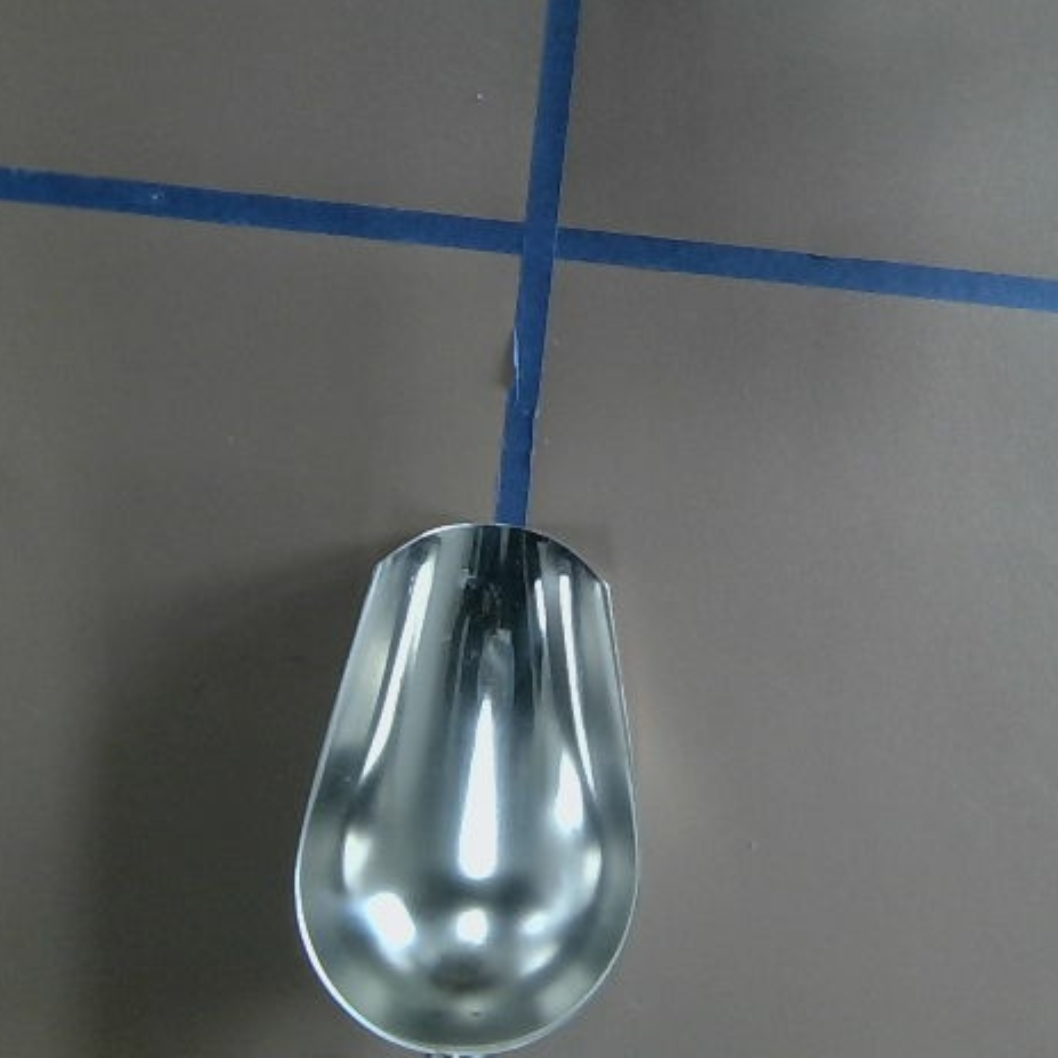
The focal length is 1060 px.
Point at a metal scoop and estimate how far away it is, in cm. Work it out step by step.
Pixel: (467, 853)
Opposite edges: (314, 790), (631, 790)
Apparent size = 631 - 314 = 317 px
Physical size ≈ 9.3 cm
Distance from the camera = focal length · physical size / apparent size = 1060 · 9.3 / 317 = 31.1 cm
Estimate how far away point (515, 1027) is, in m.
0.301
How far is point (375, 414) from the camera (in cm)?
33.1
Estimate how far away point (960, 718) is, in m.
0.344
